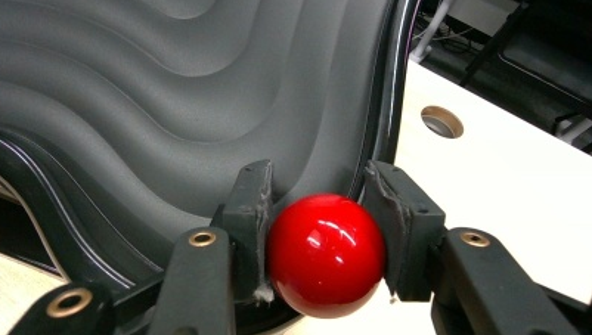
Question: Find the depth of the red ball at (325, 253).
Answer: Maybe 82 millimeters.

Question: Tell me the distance between the camera and the surface at (288, 250).
Answer: Close to 84 millimeters.

Question: Give me the range from the camera to the surface at (53, 199).
Answer: Around 133 millimeters.

Question: Say how far the red ball at (325, 253) is from the surface at (53, 199).
Answer: Estimated: 122 millimeters.

Question: need distance the surface at (25, 65) to the surface at (288, 250)
Answer: Best guess: 197 millimeters.

